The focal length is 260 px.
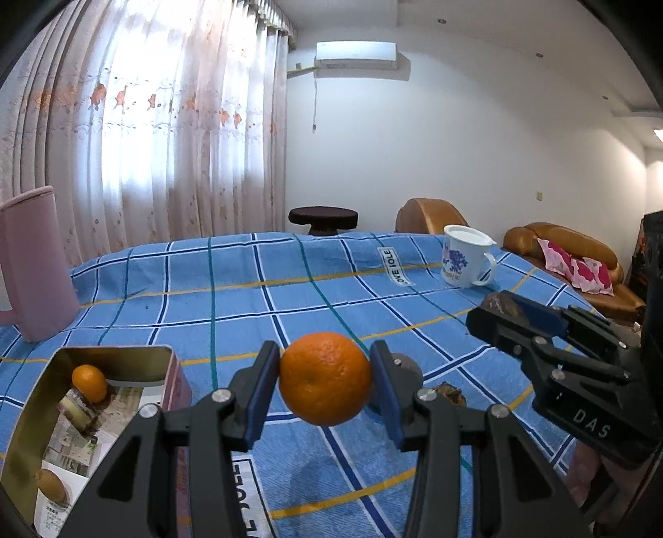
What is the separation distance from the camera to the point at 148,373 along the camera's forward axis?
179mm

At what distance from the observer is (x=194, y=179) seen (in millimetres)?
1171

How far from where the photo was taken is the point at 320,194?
2487 millimetres

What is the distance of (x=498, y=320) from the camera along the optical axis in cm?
11.2

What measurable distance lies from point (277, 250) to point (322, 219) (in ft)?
5.54

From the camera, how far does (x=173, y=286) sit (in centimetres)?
34.4

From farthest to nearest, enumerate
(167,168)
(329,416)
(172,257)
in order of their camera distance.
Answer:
(167,168)
(172,257)
(329,416)

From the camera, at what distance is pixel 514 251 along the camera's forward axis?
203.0 cm

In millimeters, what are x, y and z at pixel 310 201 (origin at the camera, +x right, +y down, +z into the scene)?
(-137, -847, 2525)

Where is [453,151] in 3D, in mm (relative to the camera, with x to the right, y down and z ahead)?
(1290, -1314, 2043)

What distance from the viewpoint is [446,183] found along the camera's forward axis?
219.1cm

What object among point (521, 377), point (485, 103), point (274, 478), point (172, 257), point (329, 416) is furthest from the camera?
point (485, 103)

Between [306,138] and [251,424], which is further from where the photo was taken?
[306,138]

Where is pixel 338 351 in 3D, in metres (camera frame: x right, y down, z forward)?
(0.006, 0.031, 0.110)

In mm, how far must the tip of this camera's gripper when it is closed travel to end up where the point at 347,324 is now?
176

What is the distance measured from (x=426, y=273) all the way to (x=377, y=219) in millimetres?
2144

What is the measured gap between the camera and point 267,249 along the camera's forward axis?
16.04 inches

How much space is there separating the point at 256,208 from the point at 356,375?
2112mm

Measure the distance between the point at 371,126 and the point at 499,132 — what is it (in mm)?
1392

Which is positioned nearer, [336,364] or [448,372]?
[336,364]

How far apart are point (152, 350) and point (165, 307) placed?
16.2cm

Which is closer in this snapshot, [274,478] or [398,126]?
[274,478]

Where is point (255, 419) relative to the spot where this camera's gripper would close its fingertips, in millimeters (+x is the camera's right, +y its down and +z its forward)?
(-22, 10, -58)

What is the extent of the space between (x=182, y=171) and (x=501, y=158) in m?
2.84

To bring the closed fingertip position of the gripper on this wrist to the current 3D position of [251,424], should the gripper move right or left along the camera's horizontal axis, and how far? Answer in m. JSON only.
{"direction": "left", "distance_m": 0.023}

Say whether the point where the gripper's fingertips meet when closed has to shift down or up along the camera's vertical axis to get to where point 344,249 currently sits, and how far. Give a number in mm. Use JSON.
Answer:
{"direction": "up", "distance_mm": 93}

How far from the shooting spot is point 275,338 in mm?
268
